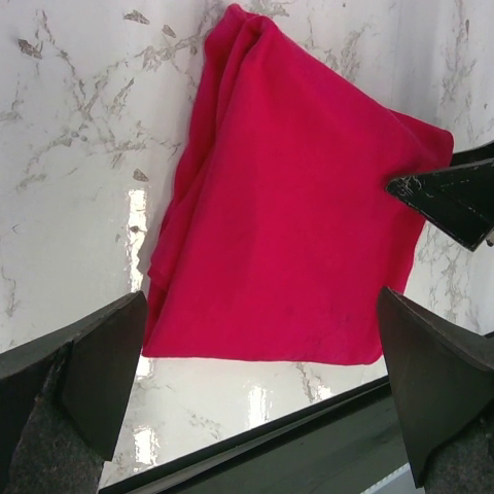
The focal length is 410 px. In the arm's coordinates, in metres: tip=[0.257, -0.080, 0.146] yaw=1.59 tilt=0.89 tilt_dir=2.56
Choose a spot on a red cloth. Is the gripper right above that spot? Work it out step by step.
Red cloth: pixel (284, 236)
Spot straight below the gripper: (141, 246)
Error right in the image ≈ 0.095 m
Error up in the image ≈ 0.001 m
Image right, in the arm's axes = (cos(yaw), sin(yaw)) = (cos(1.59), sin(1.59)) = (-0.019, 1.000)
Image up, in the arm's axes = (-sin(yaw), cos(yaw)) = (-1.000, -0.019)
Move = error right * image right + error up * image up = 0.095 * (-0.019, 1.000) + 0.001 * (-1.000, -0.019) = (-0.003, 0.095) m
New position = tip + move = (0.257, -0.080) + (-0.003, 0.095) = (0.254, 0.015) m
Distance to move = sqrt((-0.003)^2 + 0.095^2) = 0.095 m
Lined up (within 0.02 m)? 0.095 >= 0.02, so no
